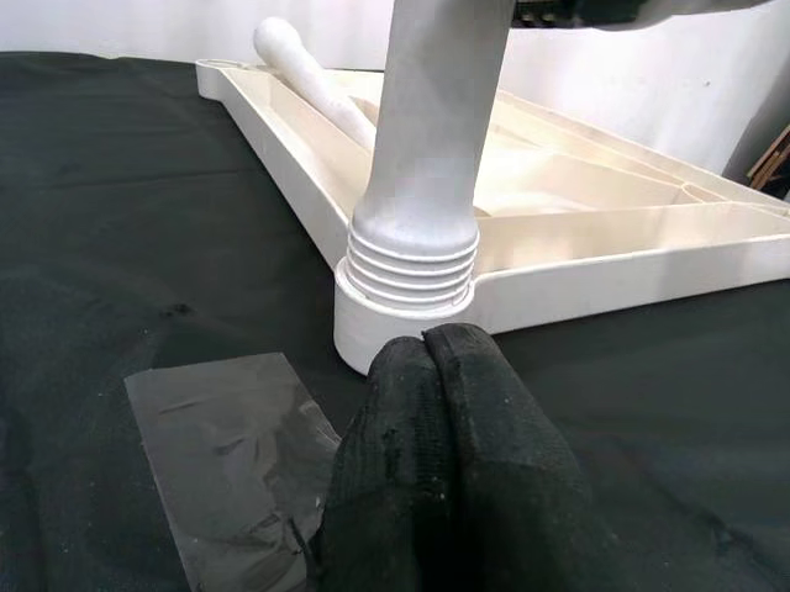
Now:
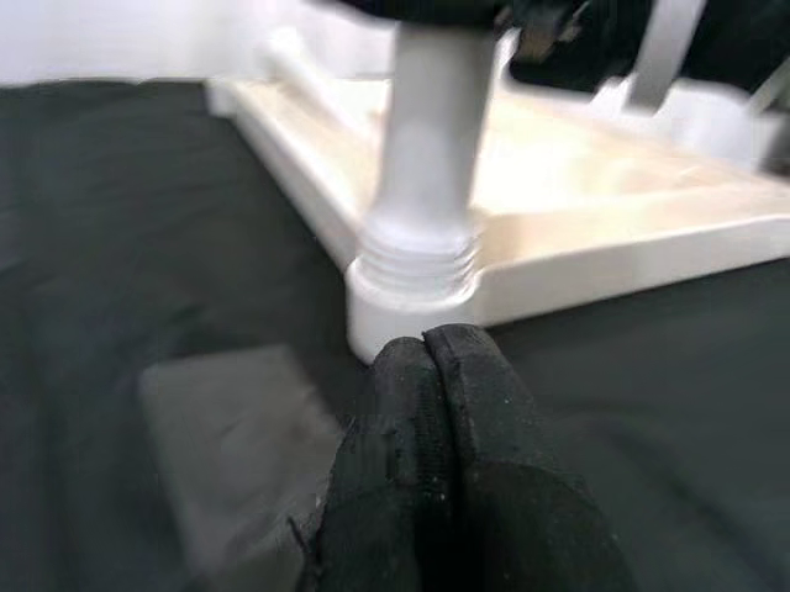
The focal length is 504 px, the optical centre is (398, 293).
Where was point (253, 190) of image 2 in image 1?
[237, 181]
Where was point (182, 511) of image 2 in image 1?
[171, 529]
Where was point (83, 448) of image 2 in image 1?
[60, 459]
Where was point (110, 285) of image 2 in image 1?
[86, 279]
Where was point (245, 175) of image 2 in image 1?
[228, 165]
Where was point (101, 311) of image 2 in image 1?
[77, 307]
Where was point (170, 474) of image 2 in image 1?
[158, 488]
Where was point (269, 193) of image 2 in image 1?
[254, 185]
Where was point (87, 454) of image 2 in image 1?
[64, 466]
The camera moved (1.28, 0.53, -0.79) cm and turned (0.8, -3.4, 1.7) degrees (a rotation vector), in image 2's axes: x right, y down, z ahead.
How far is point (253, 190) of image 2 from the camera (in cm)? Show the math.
Match in image 1: (237, 181)
Lens distortion: small
With the camera's turn undone = (237, 181) rotated by (-0.8, 3.4, -1.7) degrees = (267, 194)
Shift in x = 267 - 253 = 14 px
Pixels from centre = 267 - 398 = -131 px
Depth = (focal length * move right - pixels from centre * move ahead) / shift = (504 * 1.28 - (-131) * (-0.79)) / 14 = (645.12 - 103.49) / 14 = 541.63 / 14 = 38.7 cm
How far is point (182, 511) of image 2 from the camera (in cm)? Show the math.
Match in image 1: (171, 529)
Lens distortion: small
With the camera's turn undone = (171, 529) rotated by (-0.8, 3.4, -1.7) degrees = (212, 538)
Shift in x = 212 - 182 = 30 px
Pixels from centre = 212 - 398 = -186 px
Depth = (focal length * move right - pixels from centre * move ahead) / shift = (504 * 1.28 - (-186) * (-0.79)) / 30 = (645.12 - 146.94) / 30 = 498.18 / 30 = 16.6 cm
